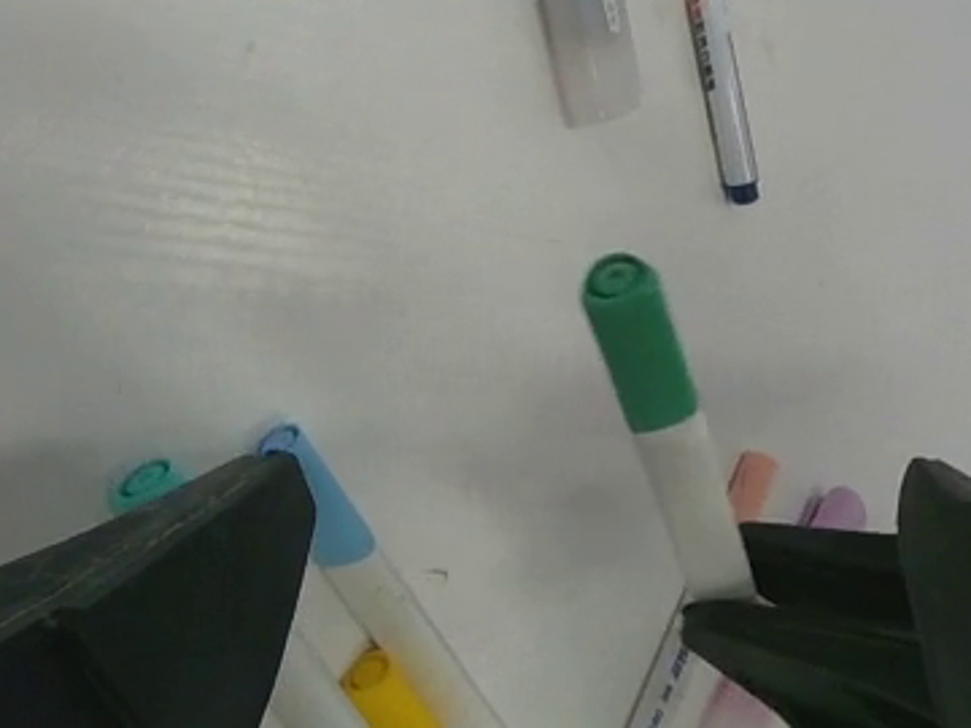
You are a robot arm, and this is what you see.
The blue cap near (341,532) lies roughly 8.5 centimeters from the fingertips.
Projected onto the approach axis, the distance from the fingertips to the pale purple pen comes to 5.1 centimeters.
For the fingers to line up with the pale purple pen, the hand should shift 4.0 centimeters to the right.
